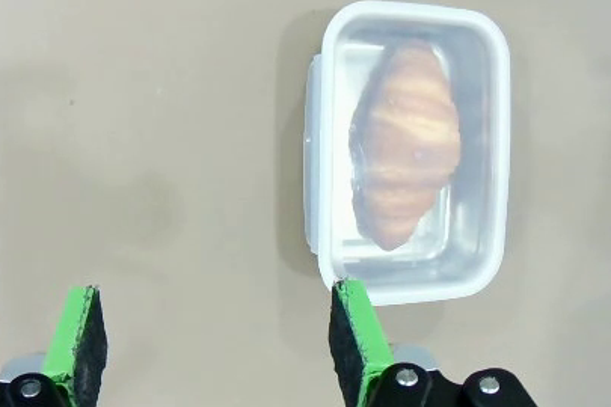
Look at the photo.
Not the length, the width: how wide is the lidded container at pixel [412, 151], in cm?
Approximately 14.5cm.
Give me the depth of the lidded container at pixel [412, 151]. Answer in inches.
Somewhere near 15.0in.
